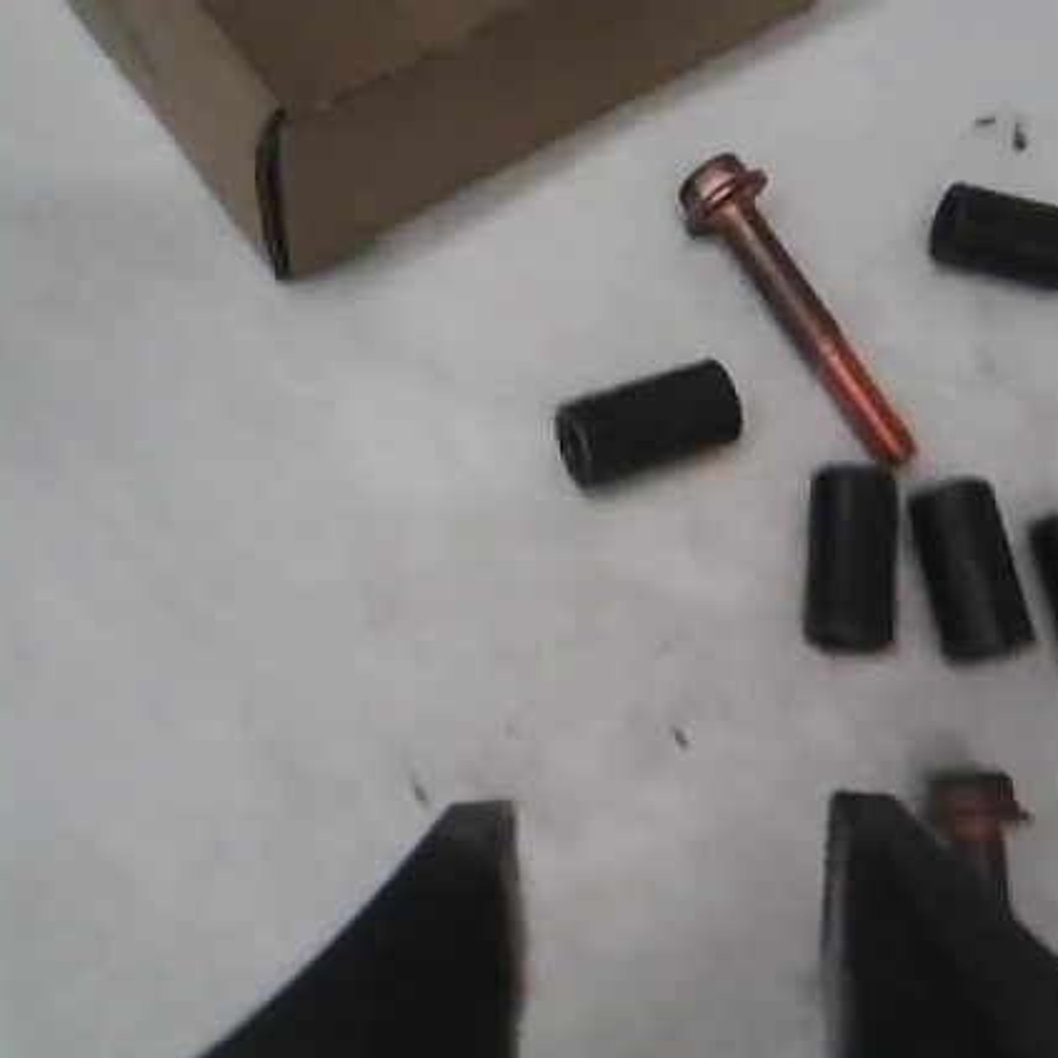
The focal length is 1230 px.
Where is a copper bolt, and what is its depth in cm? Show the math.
Pixel: (719, 193)
Edge pixels: (705, 165), (865, 449)
Size in the image = sqrt((865 - 705)**2 + (449 - 165)**2) = 326 px
Actual size ~ 6.8 cm
Depth = focal length * actual size / size in the image = 1230 * 6.8 / 326 = 25.7 cm
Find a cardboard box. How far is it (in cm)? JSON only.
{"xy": [331, 118], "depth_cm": 20.4}
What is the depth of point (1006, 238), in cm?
27.0
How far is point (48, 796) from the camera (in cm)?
20.2
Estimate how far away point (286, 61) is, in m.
0.255
